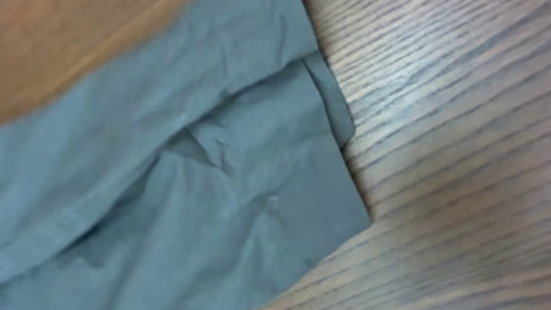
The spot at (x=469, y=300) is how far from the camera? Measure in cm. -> about 25.7cm
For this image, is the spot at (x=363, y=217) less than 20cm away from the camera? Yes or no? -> no
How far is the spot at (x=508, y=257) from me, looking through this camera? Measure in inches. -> about 9.9in
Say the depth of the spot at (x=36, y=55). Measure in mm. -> about 341mm
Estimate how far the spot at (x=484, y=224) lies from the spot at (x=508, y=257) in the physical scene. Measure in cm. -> about 2.1cm
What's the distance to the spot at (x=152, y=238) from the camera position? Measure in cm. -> about 28.6cm
